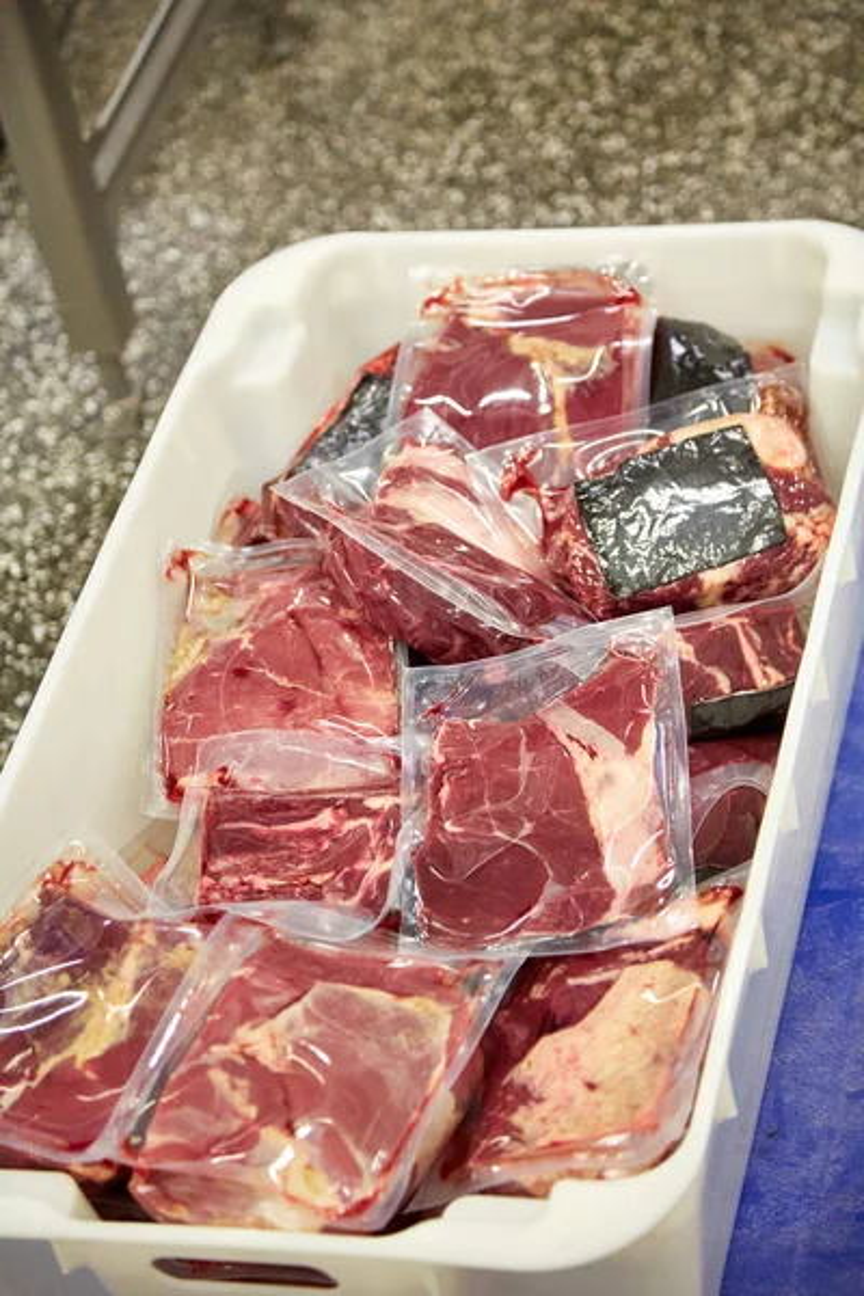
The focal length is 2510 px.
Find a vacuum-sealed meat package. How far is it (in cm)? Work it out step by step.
Position in the image: (303, 1083)
Edge pixels: (135, 1178), (510, 970)
Apparent size = √((510 - 135)² + (1178 - 970)²) = 429 px
True size ≈ 23.2 cm
Distance from the camera = focal length · true size / apparent size = 2510 · 23.2 / 429 = 135.7 cm
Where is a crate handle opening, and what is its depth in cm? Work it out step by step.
Position in the image: (245, 1273)
Edge pixels: (154, 1264), (338, 1284)
Apparent size = √((338 - 154)² + (1284 - 1264)²) = 185 px
True size ≈ 10.0 cm
Distance from the camera = focal length · true size / apparent size = 2510 · 10.0 / 185 = 135.7 cm
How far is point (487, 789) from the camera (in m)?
1.493
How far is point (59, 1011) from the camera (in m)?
1.431
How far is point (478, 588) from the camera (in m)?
1.613
